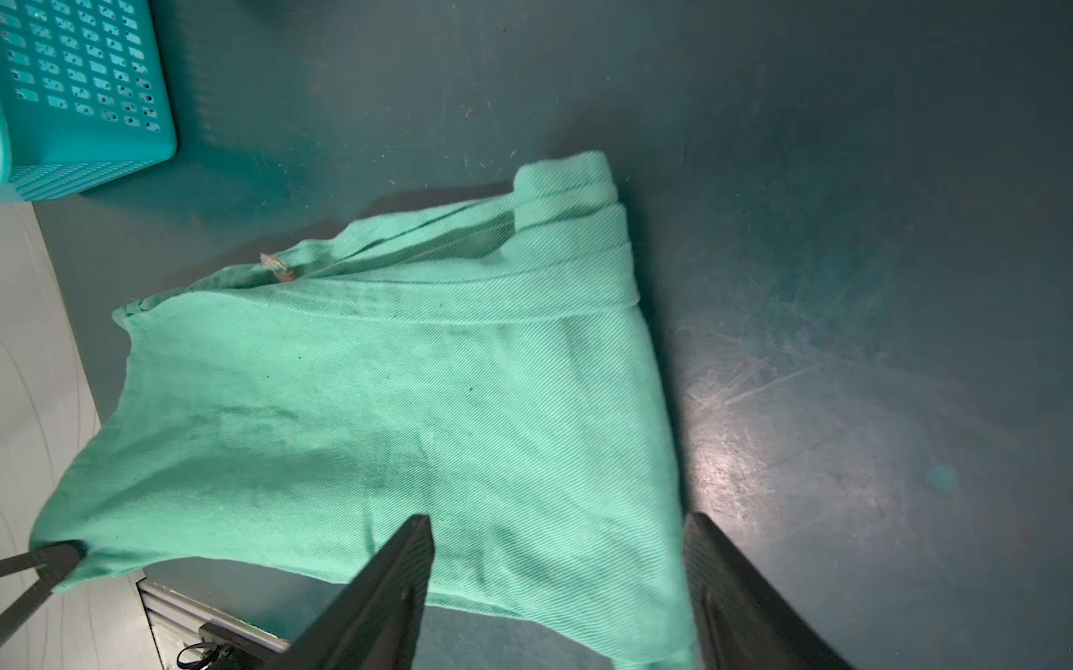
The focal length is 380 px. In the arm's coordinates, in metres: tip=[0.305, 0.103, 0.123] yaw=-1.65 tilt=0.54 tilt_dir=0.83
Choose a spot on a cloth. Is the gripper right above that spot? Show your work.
Cloth: pixel (393, 373)
Going straight down, the gripper lands at: (625, 421)
Error right in the picture ≈ -0.145 m
Error up in the picture ≈ 0.006 m
Picture right, in the arm's axes = (cos(yaw), sin(yaw)) = (cos(-1.65), sin(-1.65)) = (-0.079, -0.997)
Picture up, in the arm's axes = (-sin(yaw), cos(yaw)) = (0.997, -0.079)
Move = error right × picture right + error up × picture up = -0.145 × (-0.079, -0.997) + 0.006 × (0.997, -0.079) = (0.017, 0.144) m
Target = tip + move = (0.305, 0.103) + (0.017, 0.144) = (0.322, 0.247) m
Length of the move = √(0.017² + 0.144²) = 0.145 m
Lined up (within 0.02 m)? 0.145 ≥ 0.02, so no
